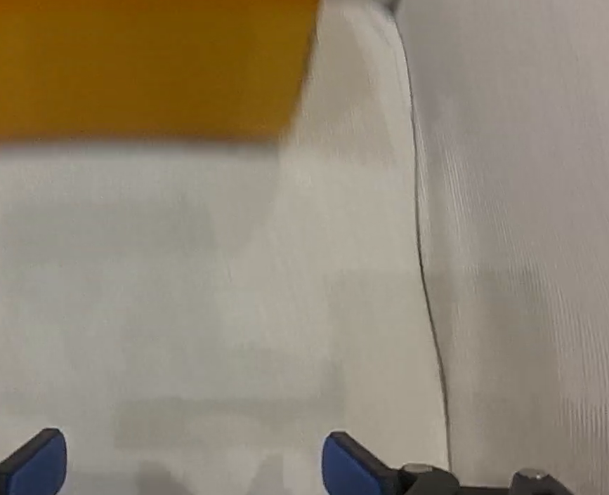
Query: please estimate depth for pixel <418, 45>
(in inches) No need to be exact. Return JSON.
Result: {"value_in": 14}
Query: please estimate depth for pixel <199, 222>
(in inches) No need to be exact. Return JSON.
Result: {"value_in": 9}
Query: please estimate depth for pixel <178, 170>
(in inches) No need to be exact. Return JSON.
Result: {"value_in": 10}
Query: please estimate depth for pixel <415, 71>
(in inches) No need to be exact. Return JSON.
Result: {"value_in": 14}
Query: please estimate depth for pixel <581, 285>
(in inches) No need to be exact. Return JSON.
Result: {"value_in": 8}
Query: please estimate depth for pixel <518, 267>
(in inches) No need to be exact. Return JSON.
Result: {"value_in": 9}
